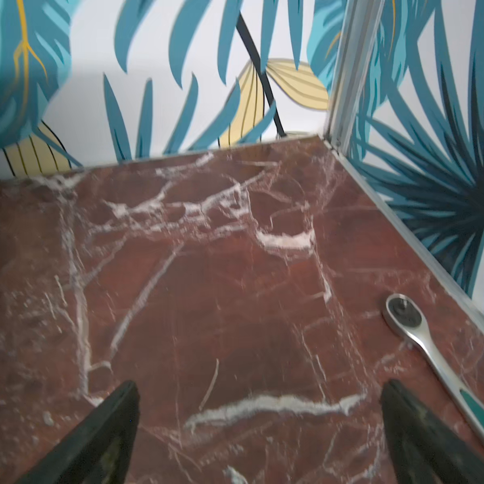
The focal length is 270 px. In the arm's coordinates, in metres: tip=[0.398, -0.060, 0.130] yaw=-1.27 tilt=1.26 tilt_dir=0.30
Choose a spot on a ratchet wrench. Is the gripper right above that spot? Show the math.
Ratchet wrench: at (418, 331)
Where the gripper would land: (257, 459)
Offset right in the picture: about 0.129 m
Offset up in the picture: about 0.076 m
Picture right, in the arm's axes = (cos(yaw), sin(yaw)) = (cos(-1.27), sin(-1.27)) = (0.296, -0.955)
Picture up, in the arm's axes = (-sin(yaw), cos(yaw)) = (0.955, 0.296)
Move = offset right * picture right + offset up * picture up = 0.129 * (0.296, -0.955) + 0.076 * (0.955, 0.296) = (0.111, -0.101) m
Target = tip + move = (0.398, -0.060) + (0.111, -0.101) = (0.509, -0.161) m
Distance to move = sqrt(0.111^2 + (-0.101)^2) = 0.150 m
Lined up (within 0.02 m)? 0.150 >= 0.02, so no
